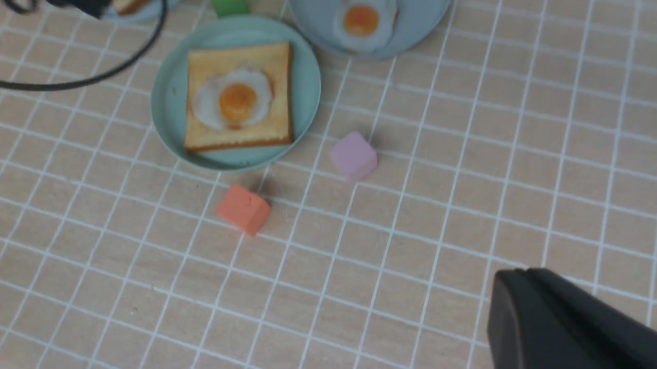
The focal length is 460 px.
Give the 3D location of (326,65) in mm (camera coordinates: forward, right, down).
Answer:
(533, -14, -146)

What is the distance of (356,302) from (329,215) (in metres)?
0.09

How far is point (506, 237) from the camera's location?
454 mm

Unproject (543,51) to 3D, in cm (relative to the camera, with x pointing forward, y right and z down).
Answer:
(51.6, 22.6, -15.6)

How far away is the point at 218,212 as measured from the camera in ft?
1.47

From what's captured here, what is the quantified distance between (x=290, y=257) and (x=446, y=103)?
234 millimetres

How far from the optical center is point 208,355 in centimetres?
44.0

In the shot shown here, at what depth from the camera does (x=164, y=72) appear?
529mm

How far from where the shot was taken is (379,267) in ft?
1.49

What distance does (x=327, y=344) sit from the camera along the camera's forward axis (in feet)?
1.43

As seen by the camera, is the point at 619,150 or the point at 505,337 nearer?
the point at 505,337

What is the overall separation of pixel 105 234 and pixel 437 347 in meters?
0.35

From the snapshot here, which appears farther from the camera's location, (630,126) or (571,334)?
(630,126)

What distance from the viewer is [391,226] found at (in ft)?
1.53

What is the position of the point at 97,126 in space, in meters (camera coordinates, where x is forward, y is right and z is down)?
(0.532, -0.273, -0.076)

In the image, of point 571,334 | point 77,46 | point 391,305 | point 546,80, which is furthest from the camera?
point 77,46

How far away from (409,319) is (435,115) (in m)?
0.22

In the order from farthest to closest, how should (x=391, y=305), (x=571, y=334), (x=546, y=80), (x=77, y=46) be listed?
(x=77, y=46) → (x=546, y=80) → (x=391, y=305) → (x=571, y=334)

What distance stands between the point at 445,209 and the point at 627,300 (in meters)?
0.18

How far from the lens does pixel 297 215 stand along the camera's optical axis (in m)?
0.48

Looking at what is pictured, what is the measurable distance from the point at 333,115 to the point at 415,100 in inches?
3.60

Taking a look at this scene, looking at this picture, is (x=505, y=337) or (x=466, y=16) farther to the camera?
(x=466, y=16)

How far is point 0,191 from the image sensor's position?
20.28 inches
